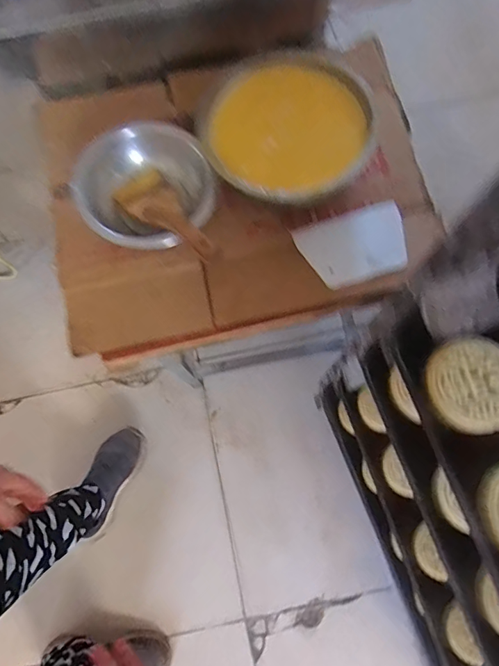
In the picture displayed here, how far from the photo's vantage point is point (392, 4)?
1586mm

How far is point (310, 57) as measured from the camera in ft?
1.93

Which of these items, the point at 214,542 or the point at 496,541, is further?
the point at 214,542

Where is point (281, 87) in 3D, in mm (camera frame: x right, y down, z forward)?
(42, -328, 583)

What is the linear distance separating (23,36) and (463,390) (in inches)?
27.28

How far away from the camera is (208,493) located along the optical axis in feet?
3.50

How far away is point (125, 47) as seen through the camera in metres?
0.65

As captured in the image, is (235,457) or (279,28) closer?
(279,28)

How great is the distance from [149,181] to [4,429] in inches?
32.17

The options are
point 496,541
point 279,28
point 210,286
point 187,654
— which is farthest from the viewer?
point 187,654

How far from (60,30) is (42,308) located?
2.284 feet

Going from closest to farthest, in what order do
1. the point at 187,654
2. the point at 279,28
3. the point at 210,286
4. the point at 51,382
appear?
1. the point at 210,286
2. the point at 279,28
3. the point at 187,654
4. the point at 51,382

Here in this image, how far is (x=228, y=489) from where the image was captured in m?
1.06

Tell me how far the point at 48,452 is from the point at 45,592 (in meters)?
0.32

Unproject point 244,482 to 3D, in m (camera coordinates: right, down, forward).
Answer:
(-0.011, 0.364, 1.060)

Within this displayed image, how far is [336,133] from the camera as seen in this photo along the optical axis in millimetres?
578

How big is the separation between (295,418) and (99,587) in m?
0.60

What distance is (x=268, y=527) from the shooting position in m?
1.02

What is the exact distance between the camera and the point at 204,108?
2.017 ft

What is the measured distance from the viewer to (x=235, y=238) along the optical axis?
0.59 metres

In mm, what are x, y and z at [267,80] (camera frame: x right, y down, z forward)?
(24, -337, 585)

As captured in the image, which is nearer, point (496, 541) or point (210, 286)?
point (496, 541)

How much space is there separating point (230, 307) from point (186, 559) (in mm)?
733
